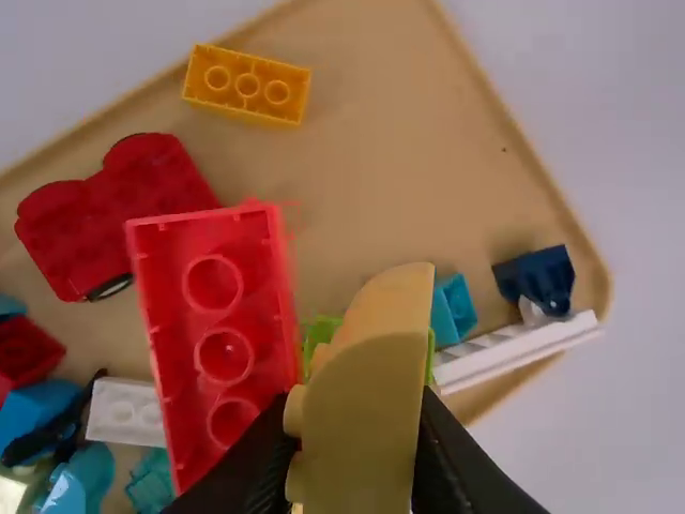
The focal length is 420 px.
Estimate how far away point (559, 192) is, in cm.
26.8
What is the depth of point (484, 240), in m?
0.267
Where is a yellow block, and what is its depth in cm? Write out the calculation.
Location: (247, 84)
Endpoints: (187, 71), (306, 101)
Apparent size = sqrt((306 - 187)^2 + (101 - 71)^2) = 123 px
Physical size: about 6.7 cm
Depth = focal length * physical size / apparent size = 420 * 6.7 / 123 = 22.9 cm
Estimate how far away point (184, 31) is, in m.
0.250
